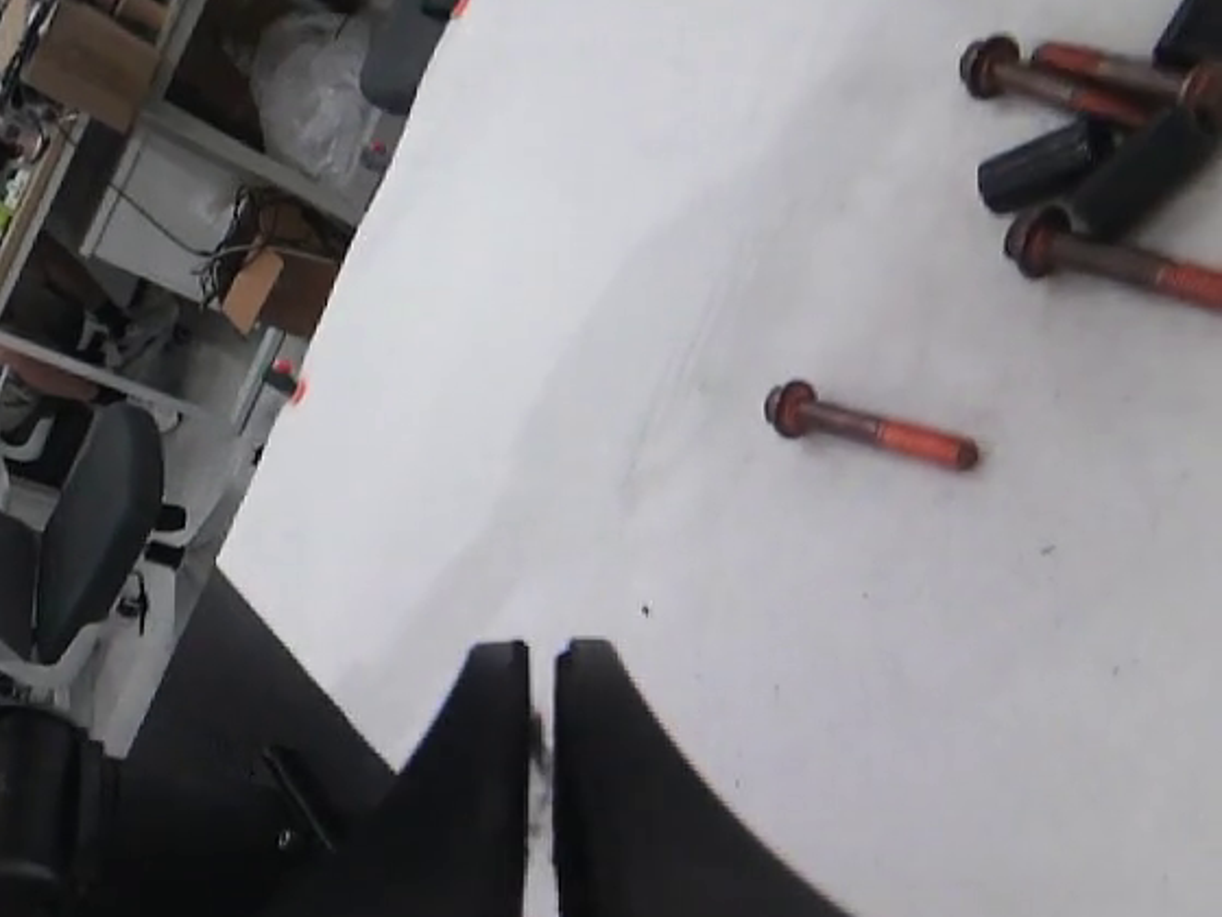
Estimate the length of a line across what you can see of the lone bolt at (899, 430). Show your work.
True size: about 7.2 cm
Opposite edges: (764, 403), (978, 446)
Size in pixels = sqrt((978 - 764)^2 + (446 - 403)^2) = 218 px
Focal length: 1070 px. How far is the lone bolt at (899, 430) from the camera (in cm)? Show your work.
Distance from the camera = focal length * true size / size in pixels = 1070 * 7.2 / 218 = 35.3 cm
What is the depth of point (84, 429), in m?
3.21
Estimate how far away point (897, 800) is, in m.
0.29
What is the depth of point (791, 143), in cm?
42.0
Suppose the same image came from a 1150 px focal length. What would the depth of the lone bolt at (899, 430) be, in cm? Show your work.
Distance from the camera = focal length * true size / size in pixels = 1150 * 7.2 / 218 = 38.0 cm
